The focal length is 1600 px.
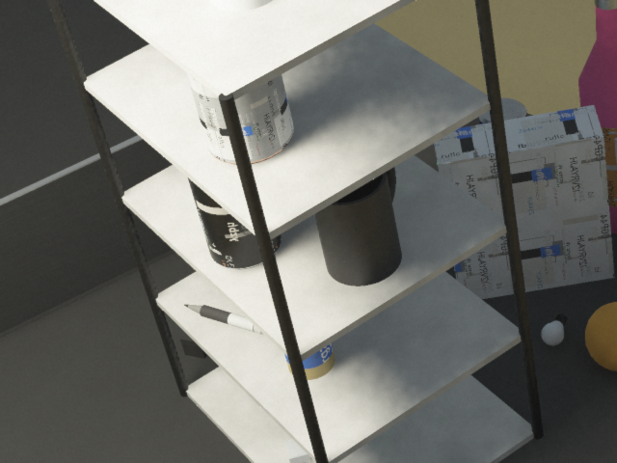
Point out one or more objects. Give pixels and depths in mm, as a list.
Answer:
- block (296, 452): 1605 mm
- marker (224, 316): 1574 mm

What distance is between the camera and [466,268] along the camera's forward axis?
171.9cm

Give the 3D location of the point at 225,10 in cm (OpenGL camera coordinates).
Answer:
(-6.5, 17.1, -124.3)

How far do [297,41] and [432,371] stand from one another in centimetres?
41.5

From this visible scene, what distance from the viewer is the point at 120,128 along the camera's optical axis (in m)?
2.11

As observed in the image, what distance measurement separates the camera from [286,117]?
1.31 m

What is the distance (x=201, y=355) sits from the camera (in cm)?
175.6

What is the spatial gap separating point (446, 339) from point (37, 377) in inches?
20.26

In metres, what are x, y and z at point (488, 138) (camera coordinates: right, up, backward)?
(0.184, 0.095, -1.642)

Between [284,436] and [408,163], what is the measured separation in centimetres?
32.9

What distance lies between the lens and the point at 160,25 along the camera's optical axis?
1.24m

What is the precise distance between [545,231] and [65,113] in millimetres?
764

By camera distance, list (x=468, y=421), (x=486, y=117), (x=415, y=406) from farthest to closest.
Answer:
1. (x=486, y=117)
2. (x=468, y=421)
3. (x=415, y=406)

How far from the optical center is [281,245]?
1444 mm

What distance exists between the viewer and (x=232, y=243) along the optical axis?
4.607 ft

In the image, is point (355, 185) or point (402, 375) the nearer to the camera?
point (355, 185)

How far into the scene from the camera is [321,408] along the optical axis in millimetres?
1473

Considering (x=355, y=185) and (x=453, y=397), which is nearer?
(x=355, y=185)
